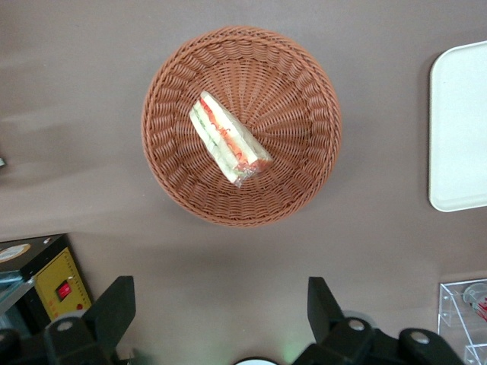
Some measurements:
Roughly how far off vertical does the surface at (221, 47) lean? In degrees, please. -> approx. 25 degrees
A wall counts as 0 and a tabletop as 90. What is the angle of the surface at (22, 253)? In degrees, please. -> approx. 0 degrees
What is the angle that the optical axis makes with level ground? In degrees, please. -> approx. 71 degrees
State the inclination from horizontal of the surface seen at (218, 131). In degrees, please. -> approx. 45 degrees
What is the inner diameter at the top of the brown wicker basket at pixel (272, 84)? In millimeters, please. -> approx. 272 mm
